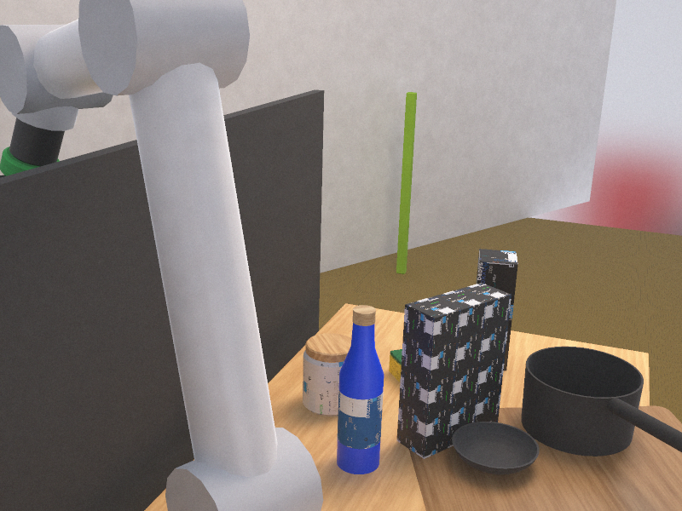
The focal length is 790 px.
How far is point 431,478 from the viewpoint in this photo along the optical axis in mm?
1075

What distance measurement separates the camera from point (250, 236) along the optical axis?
1326 mm

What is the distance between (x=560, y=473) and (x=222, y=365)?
1.880 feet

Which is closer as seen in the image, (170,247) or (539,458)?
(170,247)

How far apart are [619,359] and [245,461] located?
0.701 metres

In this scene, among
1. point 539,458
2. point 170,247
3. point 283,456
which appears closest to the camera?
point 170,247

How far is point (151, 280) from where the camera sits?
1054mm

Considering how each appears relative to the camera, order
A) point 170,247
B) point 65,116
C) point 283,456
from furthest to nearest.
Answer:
point 65,116
point 283,456
point 170,247

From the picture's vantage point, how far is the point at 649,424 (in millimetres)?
1019

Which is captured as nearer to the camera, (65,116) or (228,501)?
(228,501)

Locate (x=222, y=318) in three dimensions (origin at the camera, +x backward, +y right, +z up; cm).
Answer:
(-74.7, -11.2, -5.9)

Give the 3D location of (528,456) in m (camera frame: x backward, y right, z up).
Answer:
(-1.110, 0.262, -0.282)

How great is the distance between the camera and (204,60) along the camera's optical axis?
728mm

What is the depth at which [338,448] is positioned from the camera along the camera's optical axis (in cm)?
109.1

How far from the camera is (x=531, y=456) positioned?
3.621 feet

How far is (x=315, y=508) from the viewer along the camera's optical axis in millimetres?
811

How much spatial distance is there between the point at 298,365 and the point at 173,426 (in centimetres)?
28.5

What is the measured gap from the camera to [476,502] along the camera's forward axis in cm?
102.8

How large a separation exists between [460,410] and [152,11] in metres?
0.715

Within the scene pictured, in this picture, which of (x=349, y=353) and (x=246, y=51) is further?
(x=349, y=353)

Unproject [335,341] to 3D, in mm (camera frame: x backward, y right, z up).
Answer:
(-1230, -9, -134)

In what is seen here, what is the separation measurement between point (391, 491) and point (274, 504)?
1.028 feet

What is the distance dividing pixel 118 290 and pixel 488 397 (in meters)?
0.557
